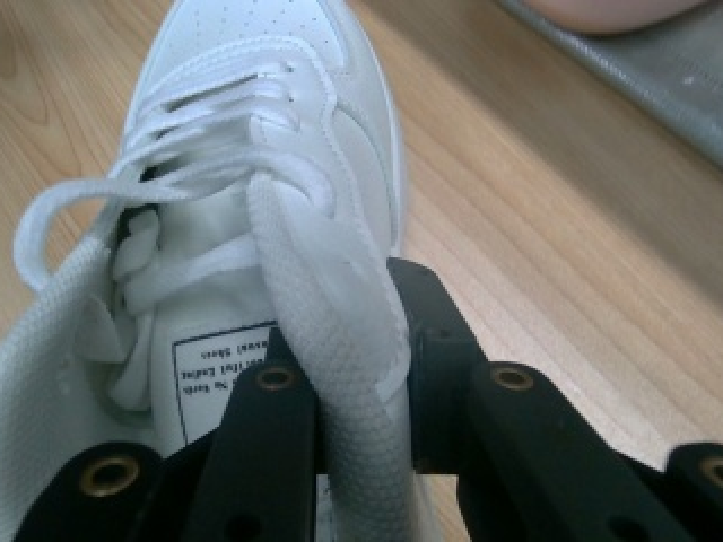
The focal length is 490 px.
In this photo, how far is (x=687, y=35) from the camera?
21.6 cm

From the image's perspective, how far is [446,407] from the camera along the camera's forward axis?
0.078 metres

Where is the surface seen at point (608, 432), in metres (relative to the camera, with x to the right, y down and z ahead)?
(0.082, 0.054, 0.171)

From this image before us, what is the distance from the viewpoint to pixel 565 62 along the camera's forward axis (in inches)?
8.57

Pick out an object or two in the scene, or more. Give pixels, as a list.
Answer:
- sneaker (263, 136)

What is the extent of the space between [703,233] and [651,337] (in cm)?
4.6

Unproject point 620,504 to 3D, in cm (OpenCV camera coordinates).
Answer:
(2.6, 2.4, 5.2)

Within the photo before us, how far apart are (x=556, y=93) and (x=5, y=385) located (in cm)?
21.7

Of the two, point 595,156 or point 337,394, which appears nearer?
point 337,394

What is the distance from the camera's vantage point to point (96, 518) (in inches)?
1.94

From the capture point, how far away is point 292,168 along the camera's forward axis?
11.3cm

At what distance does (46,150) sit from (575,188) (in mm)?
233

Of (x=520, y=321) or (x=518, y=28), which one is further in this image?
(x=518, y=28)

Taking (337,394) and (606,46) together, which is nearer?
(337,394)

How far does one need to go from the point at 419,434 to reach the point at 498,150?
0.513ft

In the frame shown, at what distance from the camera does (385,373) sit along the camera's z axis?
0.252ft

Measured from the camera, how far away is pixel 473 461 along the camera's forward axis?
0.231 feet

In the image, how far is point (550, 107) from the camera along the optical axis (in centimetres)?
21.1
